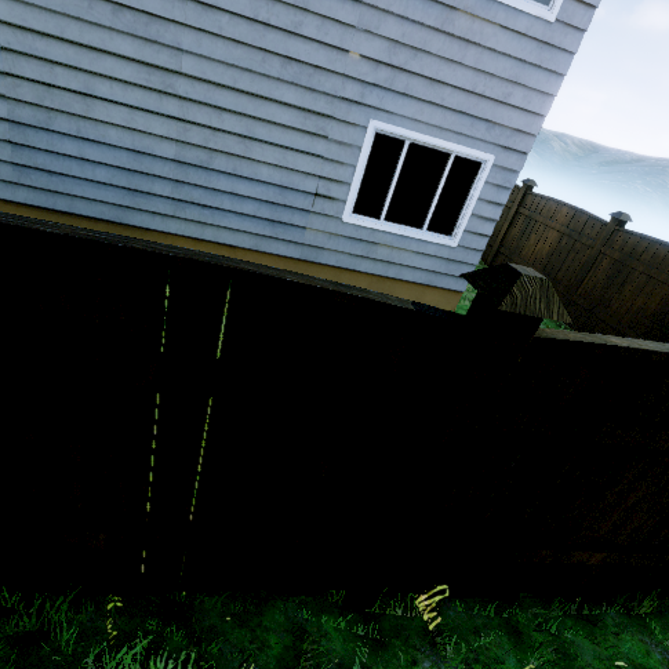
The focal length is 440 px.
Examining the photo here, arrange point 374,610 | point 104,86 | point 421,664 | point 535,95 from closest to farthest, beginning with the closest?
point 421,664
point 374,610
point 104,86
point 535,95

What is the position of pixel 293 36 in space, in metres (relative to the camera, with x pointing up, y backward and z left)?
(3.63, -5.76, 0.54)

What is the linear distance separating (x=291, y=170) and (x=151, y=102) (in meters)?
1.97

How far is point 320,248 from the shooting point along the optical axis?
23.4 ft

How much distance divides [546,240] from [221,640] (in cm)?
1064

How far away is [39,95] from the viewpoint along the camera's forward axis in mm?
5473

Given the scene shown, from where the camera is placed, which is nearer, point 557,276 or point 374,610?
point 374,610

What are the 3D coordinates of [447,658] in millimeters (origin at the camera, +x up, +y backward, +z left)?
(-1986, -2579, -685)

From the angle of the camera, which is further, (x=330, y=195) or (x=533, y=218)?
(x=533, y=218)

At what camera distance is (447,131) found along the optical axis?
667 cm

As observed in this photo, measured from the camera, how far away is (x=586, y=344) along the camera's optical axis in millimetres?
1991

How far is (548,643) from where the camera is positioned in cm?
282

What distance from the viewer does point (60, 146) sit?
5759mm

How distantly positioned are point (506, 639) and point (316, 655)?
132cm

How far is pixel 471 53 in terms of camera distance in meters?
6.25

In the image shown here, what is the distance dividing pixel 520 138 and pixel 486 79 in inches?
39.7

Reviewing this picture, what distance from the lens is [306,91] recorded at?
607 centimetres

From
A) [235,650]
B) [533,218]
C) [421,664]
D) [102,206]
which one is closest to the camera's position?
[235,650]

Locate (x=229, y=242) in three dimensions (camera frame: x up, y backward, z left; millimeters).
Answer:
(1375, -6767, 1620)

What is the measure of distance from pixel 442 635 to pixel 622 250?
831cm

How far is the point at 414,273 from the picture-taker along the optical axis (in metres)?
7.64

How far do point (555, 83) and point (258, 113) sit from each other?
13.5ft

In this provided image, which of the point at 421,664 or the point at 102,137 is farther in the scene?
the point at 102,137
